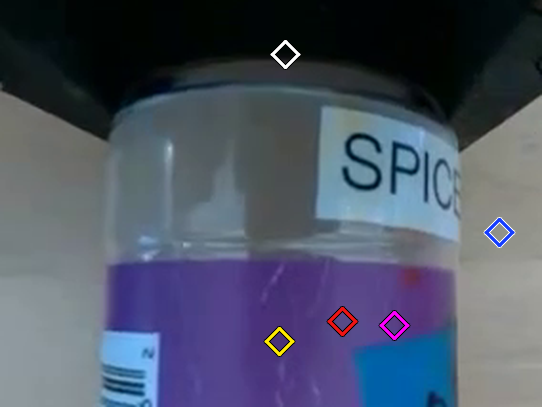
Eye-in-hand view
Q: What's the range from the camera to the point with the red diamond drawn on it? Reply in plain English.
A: From the lens, the point with the red diamond drawn on it is about 6.8 centimetres away.
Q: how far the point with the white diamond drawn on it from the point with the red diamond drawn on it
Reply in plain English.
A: In the real scene, the point with the white diamond drawn on it and the point with the red diamond drawn on it are separated by 3.1 centimetres, point to point.
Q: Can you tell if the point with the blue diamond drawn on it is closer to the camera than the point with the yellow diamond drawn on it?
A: No
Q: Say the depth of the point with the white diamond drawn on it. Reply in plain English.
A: The estimated depth of the point with the white diamond drawn on it from the camera is 7.1 centimetres.
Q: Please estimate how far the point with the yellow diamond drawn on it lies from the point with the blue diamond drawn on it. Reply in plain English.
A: The straight-line distance between the point with the yellow diamond drawn on it and the point with the blue diamond drawn on it is 6.1 centimetres.
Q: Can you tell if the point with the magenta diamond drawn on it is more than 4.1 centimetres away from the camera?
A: Yes
